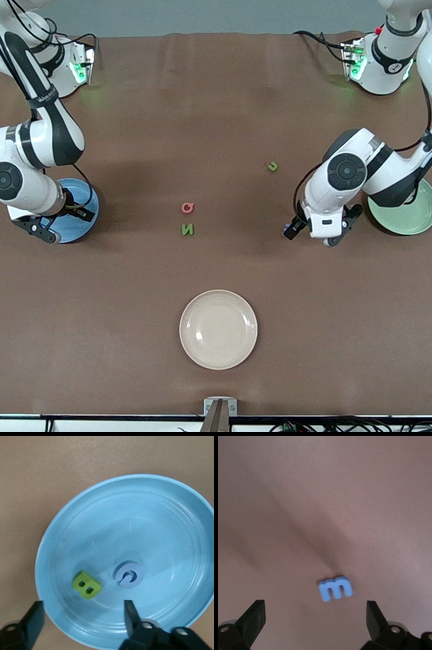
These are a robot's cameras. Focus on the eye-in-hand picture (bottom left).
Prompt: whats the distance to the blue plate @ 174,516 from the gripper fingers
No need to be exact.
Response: about 5 in

